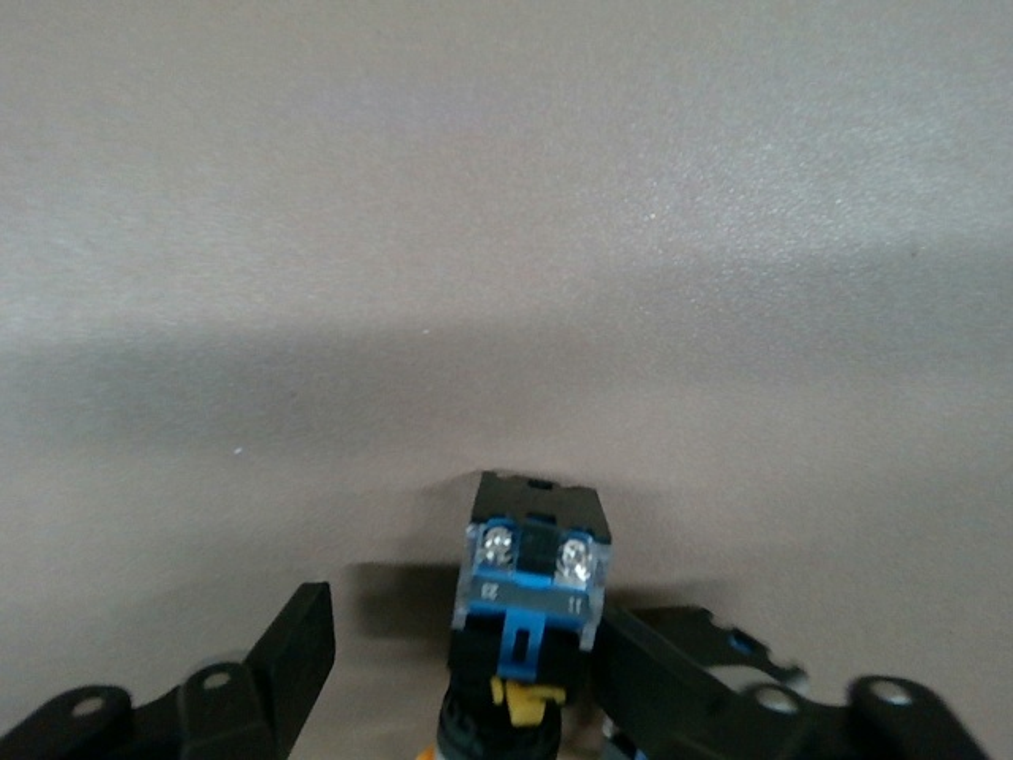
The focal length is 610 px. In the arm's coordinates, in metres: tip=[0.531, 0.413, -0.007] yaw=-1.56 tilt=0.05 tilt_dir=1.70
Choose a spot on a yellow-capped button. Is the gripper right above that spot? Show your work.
Yellow-capped button: at (531, 594)
Going straight down, the gripper lands at: (470, 605)
Offset right in the picture ≈ 0.017 m
Offset up in the picture ≈ 0.024 m
Picture right, in the arm's axes = (cos(yaw), sin(yaw)) = (cos(-1.56), sin(-1.56)) = (0.011, -1.000)
Picture up, in the arm's axes = (-sin(yaw), cos(yaw)) = (1.000, 0.011)
Move = offset right · picture right + offset up · picture up = 0.017 · (0.011, -1.000) + 0.024 · (1.000, 0.011) = (0.024, -0.017) m
Goal = tip + move = (0.531, 0.413) + (0.024, -0.017) = (0.555, 0.396) m
Distance to move = √(0.024² + (-0.017)²) = 0.029 m
Lined up (within 0.02 m)? 0.029 ≥ 0.02, so no
